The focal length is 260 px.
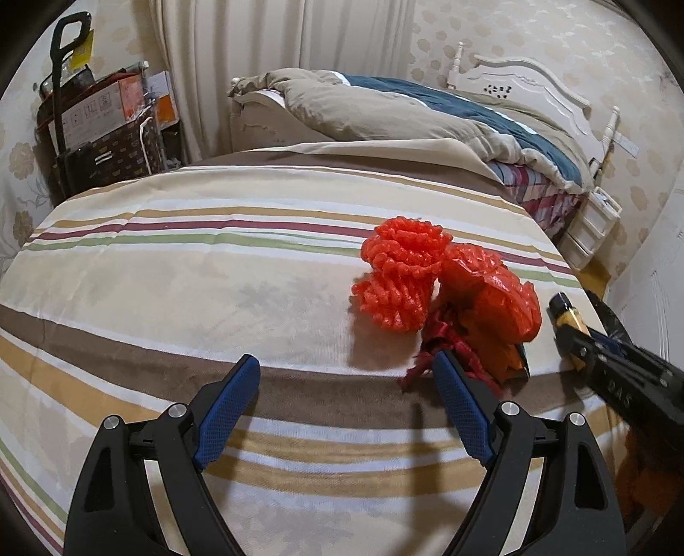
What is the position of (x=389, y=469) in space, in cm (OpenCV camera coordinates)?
(2.2, 8.5, 10.0)

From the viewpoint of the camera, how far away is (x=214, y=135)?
141.4 centimetres

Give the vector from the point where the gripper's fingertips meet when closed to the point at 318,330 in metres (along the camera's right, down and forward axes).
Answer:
(-0.014, -0.010, 0.017)

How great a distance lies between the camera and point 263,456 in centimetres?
9.9

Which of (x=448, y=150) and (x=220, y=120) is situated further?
(x=220, y=120)

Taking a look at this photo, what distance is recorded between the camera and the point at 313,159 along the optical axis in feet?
0.957

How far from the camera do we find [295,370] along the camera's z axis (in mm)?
130

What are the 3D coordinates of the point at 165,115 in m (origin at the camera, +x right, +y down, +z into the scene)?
(-1.010, -0.976, 0.988)

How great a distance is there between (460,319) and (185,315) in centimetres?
16.2

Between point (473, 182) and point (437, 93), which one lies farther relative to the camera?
point (437, 93)

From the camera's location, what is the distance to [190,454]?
56mm

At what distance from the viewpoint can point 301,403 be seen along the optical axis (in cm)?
11.9

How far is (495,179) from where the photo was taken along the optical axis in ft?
0.985

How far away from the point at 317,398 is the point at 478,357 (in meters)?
0.088

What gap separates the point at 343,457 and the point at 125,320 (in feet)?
0.532

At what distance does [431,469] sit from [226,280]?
16.6 centimetres

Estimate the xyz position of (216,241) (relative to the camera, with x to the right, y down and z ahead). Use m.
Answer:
(-0.100, -0.037, 0.188)

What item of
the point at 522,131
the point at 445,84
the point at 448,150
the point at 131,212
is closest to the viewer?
the point at 131,212

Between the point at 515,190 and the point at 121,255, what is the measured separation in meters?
0.788

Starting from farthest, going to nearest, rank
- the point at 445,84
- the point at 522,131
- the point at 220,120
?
the point at 445,84
the point at 220,120
the point at 522,131

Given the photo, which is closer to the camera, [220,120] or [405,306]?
[405,306]

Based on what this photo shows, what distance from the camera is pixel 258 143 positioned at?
3.439 ft

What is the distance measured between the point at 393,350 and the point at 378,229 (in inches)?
2.64

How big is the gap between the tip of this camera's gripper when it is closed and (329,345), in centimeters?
1.3

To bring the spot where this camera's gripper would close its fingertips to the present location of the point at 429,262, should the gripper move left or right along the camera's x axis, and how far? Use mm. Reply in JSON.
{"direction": "right", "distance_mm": 43}

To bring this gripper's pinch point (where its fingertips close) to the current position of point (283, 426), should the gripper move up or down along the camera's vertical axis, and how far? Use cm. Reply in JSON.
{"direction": "down", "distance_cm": 3.1}

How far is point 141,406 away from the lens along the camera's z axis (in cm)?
10.0
